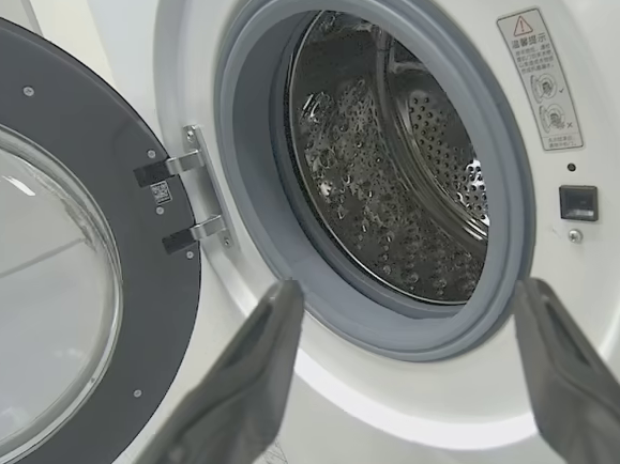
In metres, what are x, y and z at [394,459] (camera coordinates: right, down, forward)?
(0.083, 0.227, 0.521)

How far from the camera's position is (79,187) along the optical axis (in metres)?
0.504

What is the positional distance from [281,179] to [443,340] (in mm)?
250

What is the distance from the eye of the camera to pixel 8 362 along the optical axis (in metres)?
0.488

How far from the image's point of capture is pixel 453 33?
1.003 feet

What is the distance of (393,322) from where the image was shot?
0.519 metres

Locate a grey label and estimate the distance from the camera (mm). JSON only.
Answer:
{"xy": [540, 79], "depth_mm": 278}

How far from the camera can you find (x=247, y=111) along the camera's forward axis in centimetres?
51.3

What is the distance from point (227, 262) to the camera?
62.4 cm

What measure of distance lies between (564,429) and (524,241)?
10.83 inches

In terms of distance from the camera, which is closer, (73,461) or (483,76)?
(483,76)

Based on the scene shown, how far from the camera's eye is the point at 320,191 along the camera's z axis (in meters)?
0.618

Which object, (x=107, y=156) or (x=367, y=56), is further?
(x=367, y=56)

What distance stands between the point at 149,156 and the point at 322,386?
0.968 feet

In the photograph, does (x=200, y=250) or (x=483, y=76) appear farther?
(x=200, y=250)

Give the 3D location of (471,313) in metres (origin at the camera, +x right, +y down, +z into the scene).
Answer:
(0.122, 0.063, 0.387)

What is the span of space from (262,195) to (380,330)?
0.600ft

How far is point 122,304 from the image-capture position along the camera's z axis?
21.18 inches
